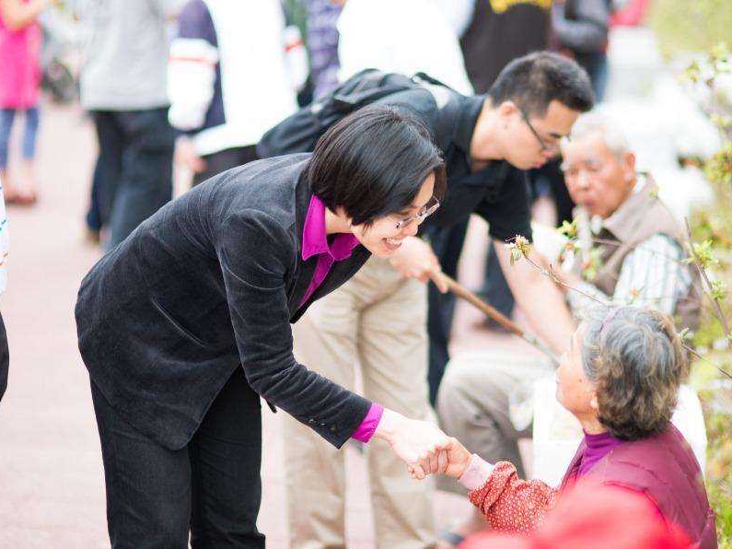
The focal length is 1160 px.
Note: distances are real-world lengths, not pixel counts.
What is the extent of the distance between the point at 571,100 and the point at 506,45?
316cm

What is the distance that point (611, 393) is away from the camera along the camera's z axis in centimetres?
258

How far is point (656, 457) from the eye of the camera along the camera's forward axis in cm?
257

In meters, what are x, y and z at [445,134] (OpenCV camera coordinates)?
(0.25, -0.44, 3.65)

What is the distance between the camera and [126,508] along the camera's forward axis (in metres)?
2.81

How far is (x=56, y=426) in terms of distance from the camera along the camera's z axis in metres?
5.09

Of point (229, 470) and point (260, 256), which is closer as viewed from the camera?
point (260, 256)

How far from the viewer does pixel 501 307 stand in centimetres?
616

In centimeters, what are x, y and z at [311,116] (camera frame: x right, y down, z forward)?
(-18, -51, 378)

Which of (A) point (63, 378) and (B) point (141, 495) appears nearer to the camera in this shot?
(B) point (141, 495)

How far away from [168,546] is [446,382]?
1.53 meters

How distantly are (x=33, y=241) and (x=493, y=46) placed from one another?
3438 mm

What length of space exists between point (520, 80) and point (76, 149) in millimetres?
8281

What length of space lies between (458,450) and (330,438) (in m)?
0.31

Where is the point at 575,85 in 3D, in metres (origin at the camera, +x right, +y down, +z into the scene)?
(0.65, -0.59, 3.59)

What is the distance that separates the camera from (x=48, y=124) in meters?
12.4

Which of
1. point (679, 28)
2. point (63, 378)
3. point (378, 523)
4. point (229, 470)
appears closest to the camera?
point (229, 470)

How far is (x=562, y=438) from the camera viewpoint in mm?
3331

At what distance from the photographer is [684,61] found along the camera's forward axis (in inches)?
335

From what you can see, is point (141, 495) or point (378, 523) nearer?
point (141, 495)

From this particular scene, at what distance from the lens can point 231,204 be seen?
255 centimetres

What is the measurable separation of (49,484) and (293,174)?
7.88 feet

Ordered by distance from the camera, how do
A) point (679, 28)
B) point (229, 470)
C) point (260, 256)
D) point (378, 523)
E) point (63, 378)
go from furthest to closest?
point (679, 28) → point (63, 378) → point (378, 523) → point (229, 470) → point (260, 256)
